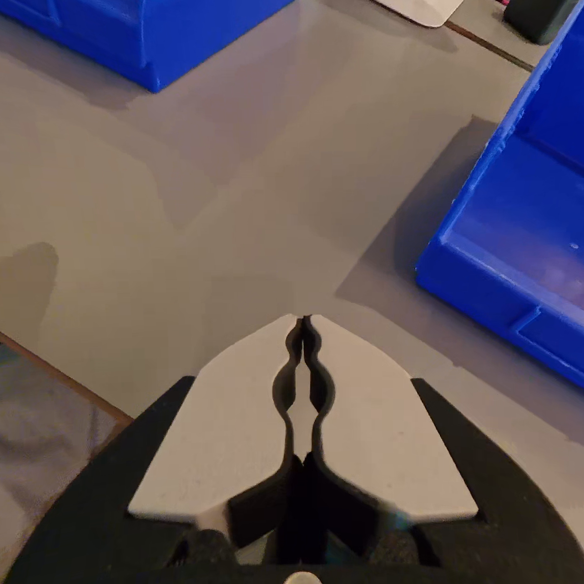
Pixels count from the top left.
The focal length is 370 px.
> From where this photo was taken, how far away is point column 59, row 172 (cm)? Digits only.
23.5
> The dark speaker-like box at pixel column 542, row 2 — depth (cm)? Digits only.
52.2
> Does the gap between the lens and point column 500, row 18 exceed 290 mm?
yep
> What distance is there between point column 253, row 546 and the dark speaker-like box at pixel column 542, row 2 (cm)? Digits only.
69.5
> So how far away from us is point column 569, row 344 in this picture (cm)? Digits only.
18.5
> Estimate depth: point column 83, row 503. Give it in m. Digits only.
0.061
